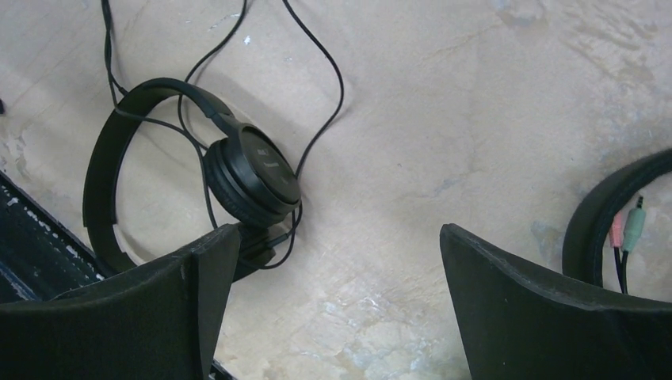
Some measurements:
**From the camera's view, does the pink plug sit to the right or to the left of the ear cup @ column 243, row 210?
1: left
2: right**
2: right

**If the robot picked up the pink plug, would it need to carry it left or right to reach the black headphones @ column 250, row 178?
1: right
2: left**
2: left

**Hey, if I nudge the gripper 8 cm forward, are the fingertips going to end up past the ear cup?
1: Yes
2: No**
1: Yes

